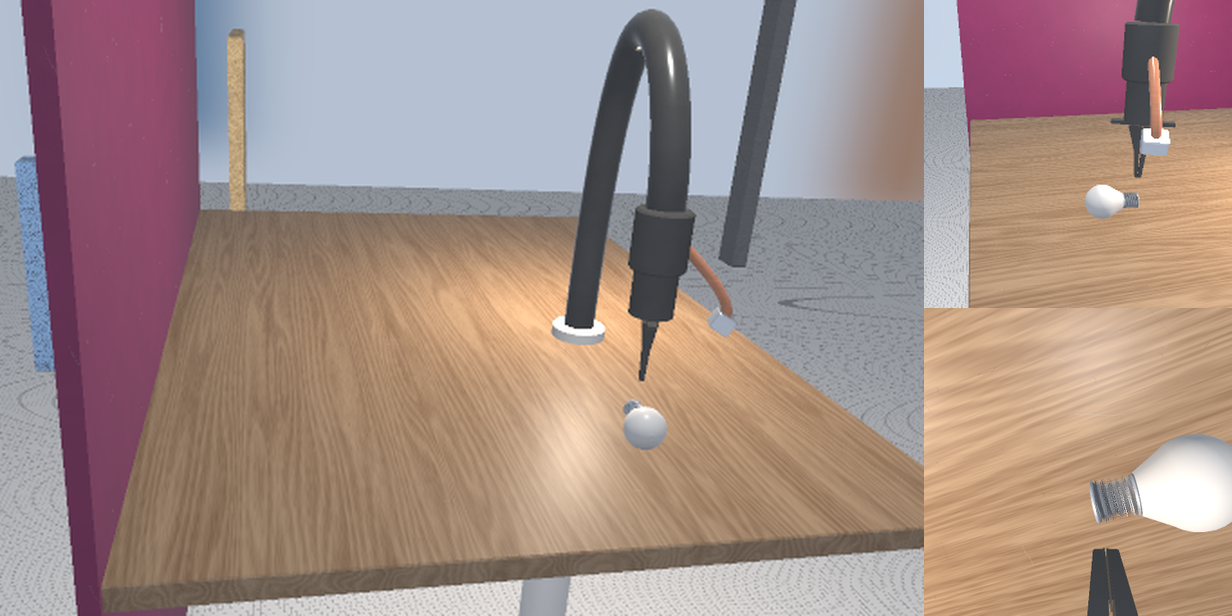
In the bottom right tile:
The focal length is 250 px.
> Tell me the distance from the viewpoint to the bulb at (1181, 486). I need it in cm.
11.9 centimeters
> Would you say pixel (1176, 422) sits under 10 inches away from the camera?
yep
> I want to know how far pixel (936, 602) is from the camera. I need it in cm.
23.6 centimeters
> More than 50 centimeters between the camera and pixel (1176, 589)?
nope
